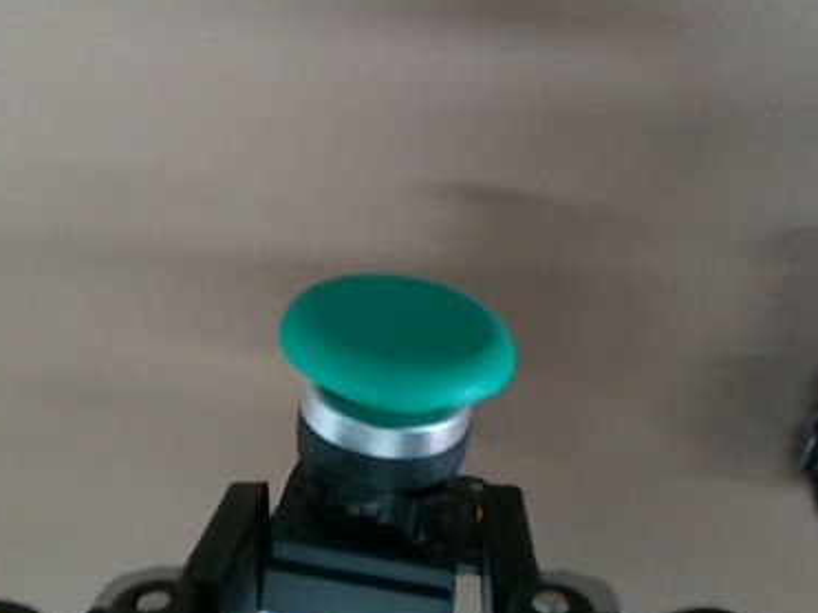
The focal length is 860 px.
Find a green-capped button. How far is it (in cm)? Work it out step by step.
Location: (397, 345)
Opposite edges: (288, 309), (506, 381)
Size in the image = √((506 - 288)² + (381 - 309)²) = 230 px
Real size ≈ 3.8 cm
Distance = focal length · real size / size in the image = 860 · 3.8 / 230 = 14.2 cm
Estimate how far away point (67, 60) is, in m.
0.23
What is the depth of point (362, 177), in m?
0.23
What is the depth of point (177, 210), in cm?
24.4
